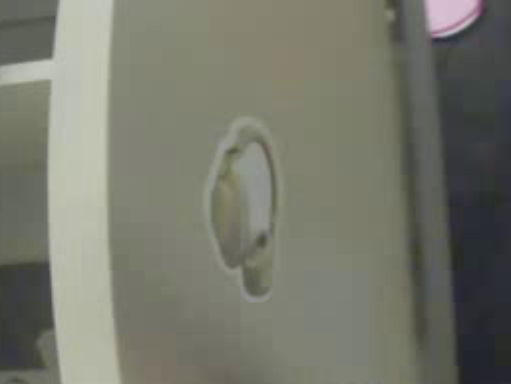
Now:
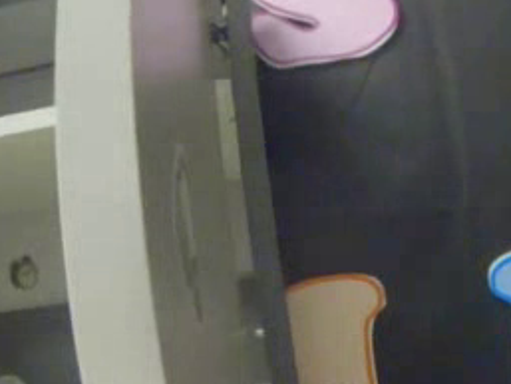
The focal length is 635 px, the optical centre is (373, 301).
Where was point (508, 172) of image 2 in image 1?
out of view
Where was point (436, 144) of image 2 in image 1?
[507, 131]
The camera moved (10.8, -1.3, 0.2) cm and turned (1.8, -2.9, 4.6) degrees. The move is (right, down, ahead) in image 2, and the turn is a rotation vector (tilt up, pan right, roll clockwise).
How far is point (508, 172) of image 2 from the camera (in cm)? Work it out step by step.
Same point in image 1: out of view, so can't triangulate
Depth ≈ 74.8 cm
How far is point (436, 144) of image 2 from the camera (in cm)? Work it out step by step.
Same point in image 1: (507, 131)
Lens distortion: too large to triangulate
Depth ≈ 74.2 cm
